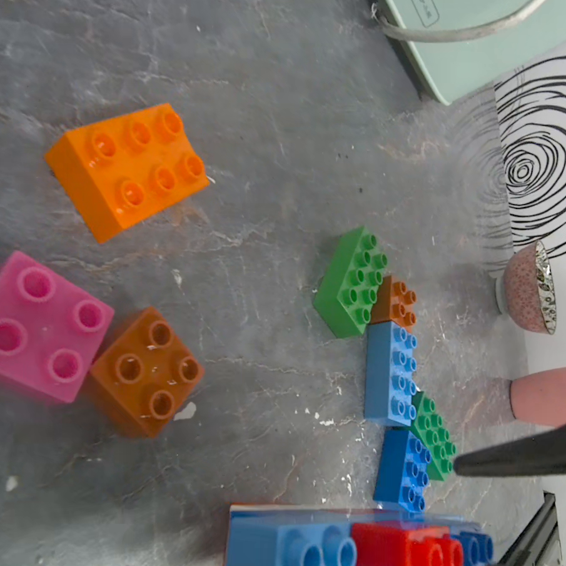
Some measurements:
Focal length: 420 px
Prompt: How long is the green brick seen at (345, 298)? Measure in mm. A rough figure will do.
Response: I'd put the green brick seen at (345, 298) at 66 millimeters.

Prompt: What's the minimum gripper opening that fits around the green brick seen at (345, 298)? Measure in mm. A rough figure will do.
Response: Something like 34 millimeters.

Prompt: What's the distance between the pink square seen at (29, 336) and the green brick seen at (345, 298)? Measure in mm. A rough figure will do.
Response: Somewhere around 163 millimeters.

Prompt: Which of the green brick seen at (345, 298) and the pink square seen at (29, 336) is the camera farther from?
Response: Looks like the green brick.

